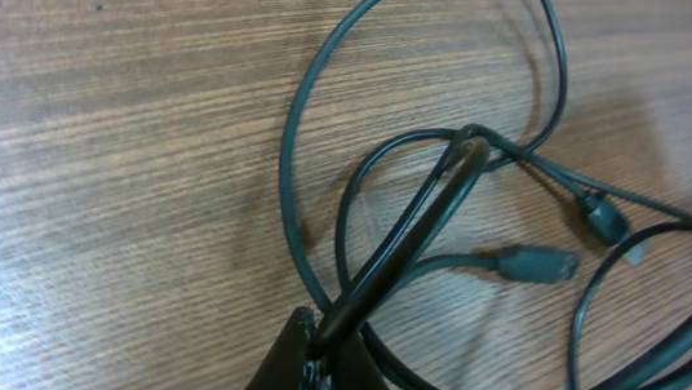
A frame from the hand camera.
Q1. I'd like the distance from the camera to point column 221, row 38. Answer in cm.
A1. 14.1 cm

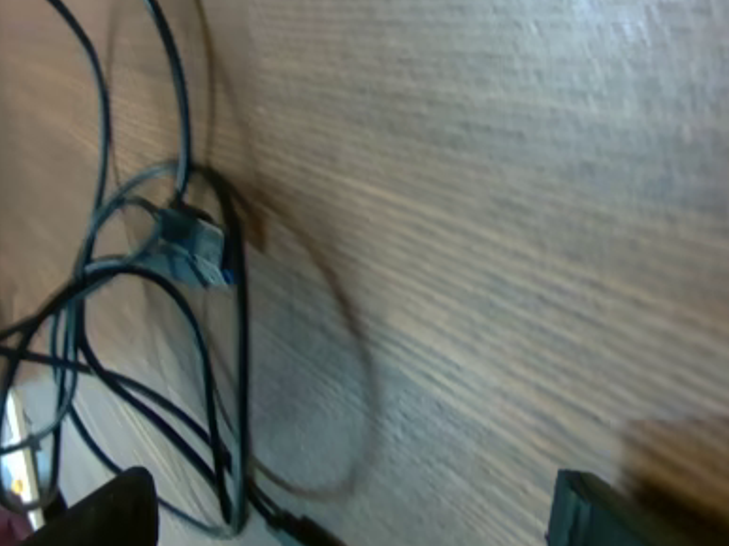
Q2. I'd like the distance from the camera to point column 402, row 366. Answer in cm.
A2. 13.7 cm

